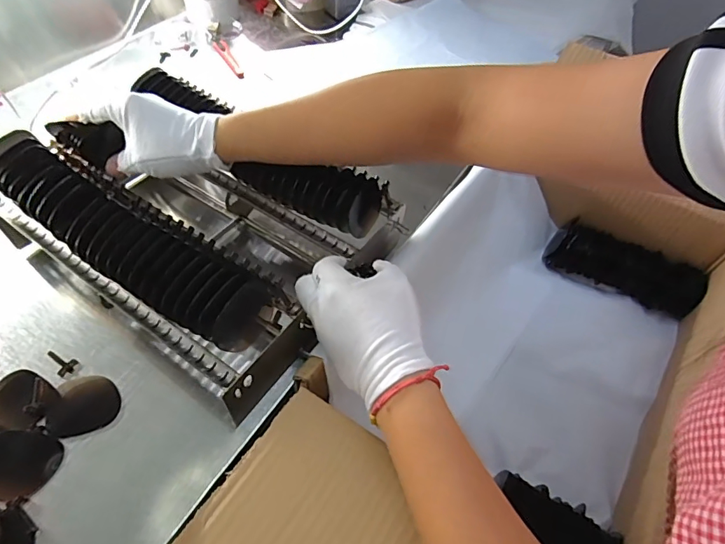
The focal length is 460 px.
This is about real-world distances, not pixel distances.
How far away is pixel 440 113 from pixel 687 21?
5.099ft

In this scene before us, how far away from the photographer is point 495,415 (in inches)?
18.13

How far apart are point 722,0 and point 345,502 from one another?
5.874 ft

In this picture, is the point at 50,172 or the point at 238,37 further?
the point at 238,37

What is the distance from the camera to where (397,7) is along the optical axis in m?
0.838

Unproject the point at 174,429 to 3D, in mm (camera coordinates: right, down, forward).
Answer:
(-150, 126, 368)

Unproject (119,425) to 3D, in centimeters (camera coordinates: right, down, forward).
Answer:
(-19.3, 12.2, 36.4)

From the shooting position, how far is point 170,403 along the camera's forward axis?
379mm

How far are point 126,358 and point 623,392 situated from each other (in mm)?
490

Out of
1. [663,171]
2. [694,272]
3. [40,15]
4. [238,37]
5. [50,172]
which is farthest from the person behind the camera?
[238,37]

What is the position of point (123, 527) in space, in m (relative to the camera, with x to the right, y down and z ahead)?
(-0.170, 0.181, 0.327)

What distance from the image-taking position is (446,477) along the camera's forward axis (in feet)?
0.861

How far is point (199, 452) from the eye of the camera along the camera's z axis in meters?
0.359

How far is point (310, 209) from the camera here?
1.377 feet

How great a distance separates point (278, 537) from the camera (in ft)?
0.986

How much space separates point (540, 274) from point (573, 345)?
0.328 feet

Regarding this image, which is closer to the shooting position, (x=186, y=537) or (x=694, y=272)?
(x=186, y=537)

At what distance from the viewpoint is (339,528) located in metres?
0.305

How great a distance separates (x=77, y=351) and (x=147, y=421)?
0.099m

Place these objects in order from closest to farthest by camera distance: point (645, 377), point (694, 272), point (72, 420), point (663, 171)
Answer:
point (663, 171) → point (72, 420) → point (645, 377) → point (694, 272)

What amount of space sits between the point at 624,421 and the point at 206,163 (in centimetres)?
47.5

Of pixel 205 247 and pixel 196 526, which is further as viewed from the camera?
pixel 205 247

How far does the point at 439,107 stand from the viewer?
340 mm
